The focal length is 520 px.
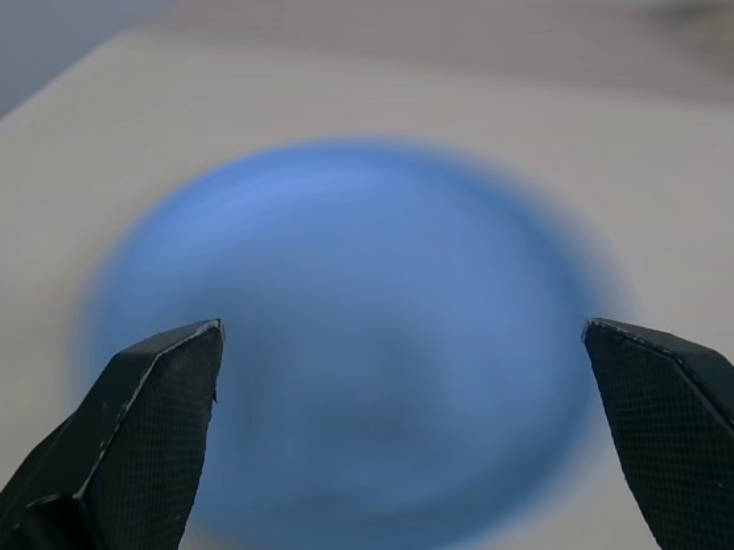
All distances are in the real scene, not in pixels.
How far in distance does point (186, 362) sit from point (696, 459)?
0.246 ft

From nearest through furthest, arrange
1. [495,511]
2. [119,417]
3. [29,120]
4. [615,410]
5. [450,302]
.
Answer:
[119,417] < [615,410] < [495,511] < [450,302] < [29,120]

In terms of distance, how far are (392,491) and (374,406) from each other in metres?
0.027

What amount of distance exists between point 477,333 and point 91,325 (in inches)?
5.20

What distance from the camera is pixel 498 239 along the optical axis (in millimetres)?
214

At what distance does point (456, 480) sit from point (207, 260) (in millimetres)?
118

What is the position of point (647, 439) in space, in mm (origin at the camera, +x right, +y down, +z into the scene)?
(44, 26, 81)

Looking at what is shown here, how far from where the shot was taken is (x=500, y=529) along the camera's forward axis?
0.135 m

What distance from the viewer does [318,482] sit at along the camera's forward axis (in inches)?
5.59

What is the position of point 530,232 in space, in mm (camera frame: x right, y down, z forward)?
(67, -17, 218)

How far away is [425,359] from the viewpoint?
17.3cm

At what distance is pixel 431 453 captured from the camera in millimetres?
149

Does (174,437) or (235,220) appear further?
(235,220)

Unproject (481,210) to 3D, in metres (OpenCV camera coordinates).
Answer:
(0.048, -0.028, 0.225)

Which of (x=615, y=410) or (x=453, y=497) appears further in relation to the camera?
(x=453, y=497)

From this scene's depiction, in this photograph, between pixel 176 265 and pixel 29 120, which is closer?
pixel 176 265

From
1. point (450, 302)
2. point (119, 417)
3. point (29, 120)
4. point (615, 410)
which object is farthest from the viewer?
point (29, 120)

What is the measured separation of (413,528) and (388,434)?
0.090ft

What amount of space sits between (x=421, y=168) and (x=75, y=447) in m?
0.204

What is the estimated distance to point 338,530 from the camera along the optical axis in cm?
13.2

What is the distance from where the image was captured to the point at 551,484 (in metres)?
0.142

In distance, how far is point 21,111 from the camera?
0.277m

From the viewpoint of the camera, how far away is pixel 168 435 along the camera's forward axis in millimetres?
74
